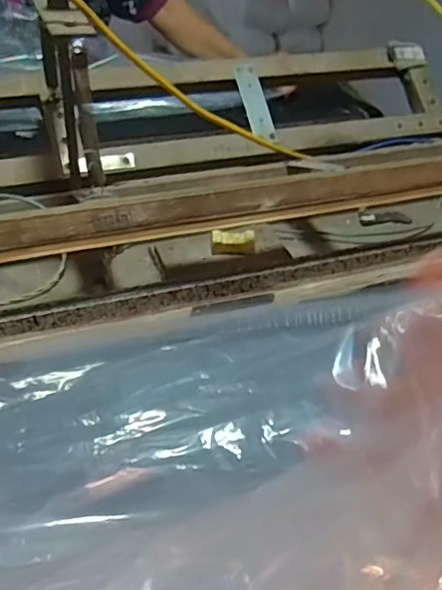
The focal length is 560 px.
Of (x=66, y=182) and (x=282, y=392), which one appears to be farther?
(x=66, y=182)

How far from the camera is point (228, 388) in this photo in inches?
20.36

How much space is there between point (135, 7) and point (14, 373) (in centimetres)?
84.3

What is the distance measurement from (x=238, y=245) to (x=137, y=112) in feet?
1.446

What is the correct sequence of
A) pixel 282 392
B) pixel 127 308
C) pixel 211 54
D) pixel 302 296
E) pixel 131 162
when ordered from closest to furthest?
pixel 282 392 < pixel 127 308 < pixel 302 296 < pixel 131 162 < pixel 211 54

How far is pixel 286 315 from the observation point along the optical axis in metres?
0.604

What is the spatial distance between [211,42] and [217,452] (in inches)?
33.59

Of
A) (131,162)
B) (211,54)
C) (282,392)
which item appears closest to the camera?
(282,392)

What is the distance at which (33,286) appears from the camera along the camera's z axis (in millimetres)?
601

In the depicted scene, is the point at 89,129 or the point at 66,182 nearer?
the point at 89,129

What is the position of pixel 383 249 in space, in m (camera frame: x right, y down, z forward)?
(0.188, -0.051, 0.667)

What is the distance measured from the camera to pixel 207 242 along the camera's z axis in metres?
0.646

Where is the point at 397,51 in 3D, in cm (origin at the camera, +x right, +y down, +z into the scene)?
(25.6, -35.2, 86.9)

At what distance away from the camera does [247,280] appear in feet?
2.011

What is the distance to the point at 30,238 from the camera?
1.627 feet

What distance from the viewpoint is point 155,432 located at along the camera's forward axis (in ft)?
1.568

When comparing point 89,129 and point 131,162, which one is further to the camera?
point 131,162

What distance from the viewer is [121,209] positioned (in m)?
0.521

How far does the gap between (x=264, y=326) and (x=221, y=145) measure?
0.881 ft

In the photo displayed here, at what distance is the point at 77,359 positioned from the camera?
0.527m

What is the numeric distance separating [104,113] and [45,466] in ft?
2.226

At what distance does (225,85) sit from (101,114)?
10.51 inches

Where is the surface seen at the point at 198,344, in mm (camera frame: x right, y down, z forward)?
(-23, 50, 559)
